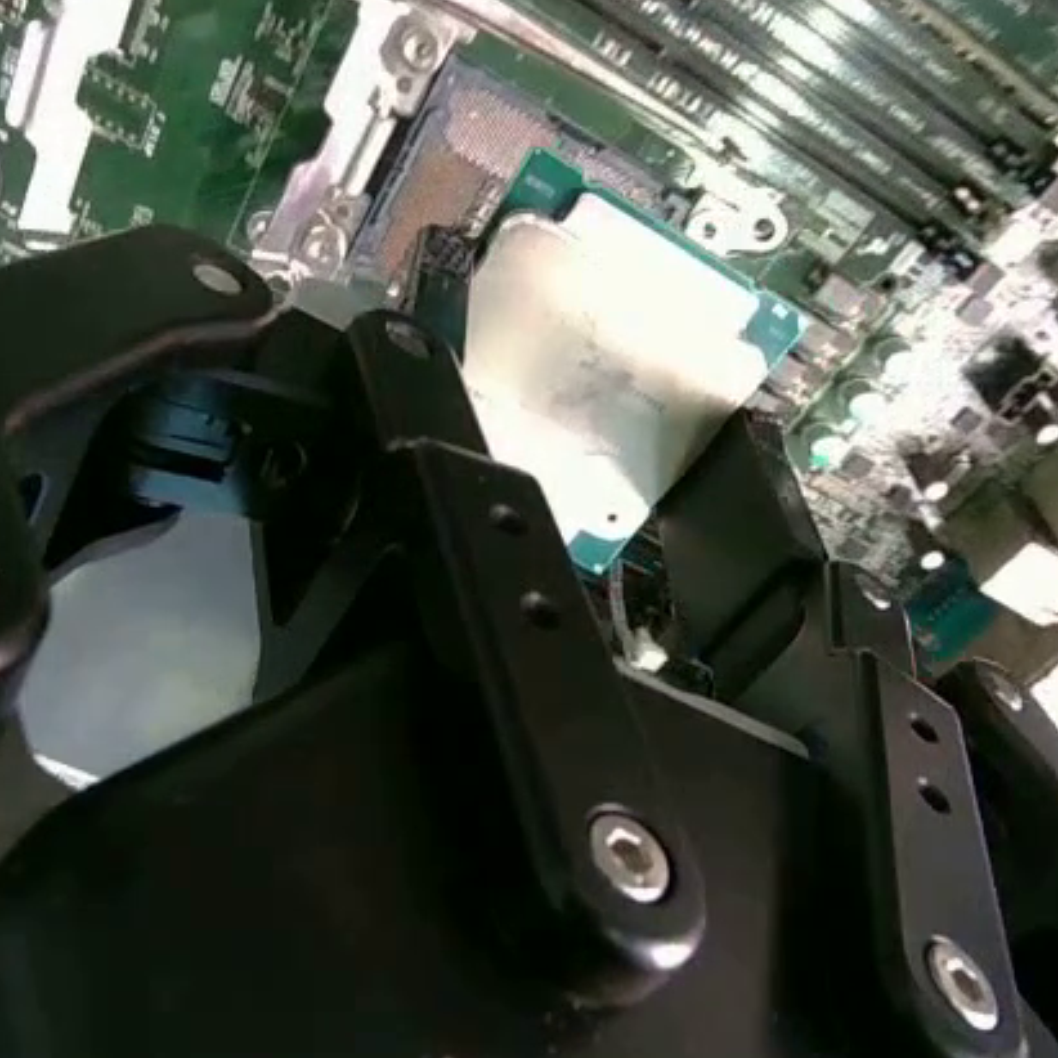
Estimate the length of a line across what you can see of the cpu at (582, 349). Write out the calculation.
Actual size ≈ 4.4 cm
Edge pixels: (475, 260), (698, 446)
Size in the image = sqrt((698 - 475)^2 + (446 - 260)^2) = 290 px
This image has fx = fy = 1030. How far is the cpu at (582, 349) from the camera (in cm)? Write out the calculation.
Depth = focal length * actual size / size in the image = 1030 * 4.4 / 290 = 15.6 cm
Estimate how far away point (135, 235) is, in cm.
10.5
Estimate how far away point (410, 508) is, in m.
0.091
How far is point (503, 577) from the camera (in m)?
0.084
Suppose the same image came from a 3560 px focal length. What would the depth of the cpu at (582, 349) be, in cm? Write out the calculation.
Depth = focal length * actual size / size in the image = 3560 * 4.4 / 290 = 54.0 cm
